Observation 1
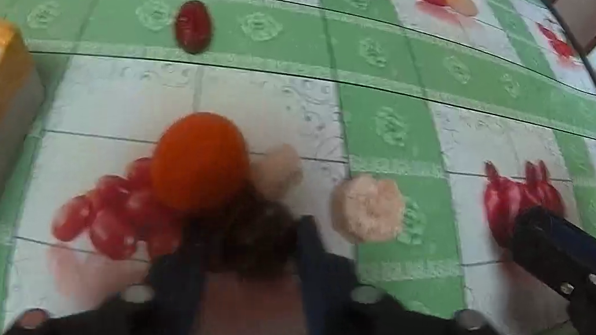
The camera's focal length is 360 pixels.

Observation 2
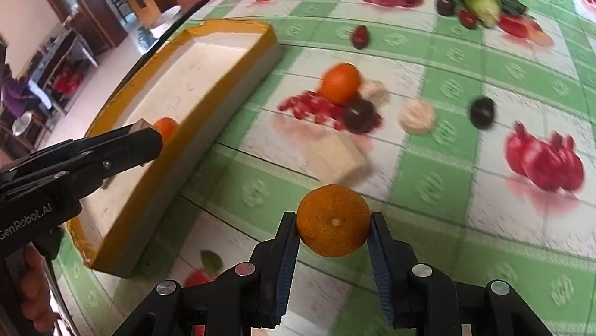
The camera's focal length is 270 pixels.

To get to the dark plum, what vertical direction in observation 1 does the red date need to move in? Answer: Down
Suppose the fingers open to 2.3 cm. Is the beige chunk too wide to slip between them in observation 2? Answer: Yep
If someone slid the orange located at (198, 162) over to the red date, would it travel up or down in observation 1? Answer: Up
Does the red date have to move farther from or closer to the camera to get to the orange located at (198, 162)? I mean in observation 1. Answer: Closer
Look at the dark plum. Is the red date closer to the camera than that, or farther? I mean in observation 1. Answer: Farther
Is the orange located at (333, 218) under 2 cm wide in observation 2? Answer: Nope
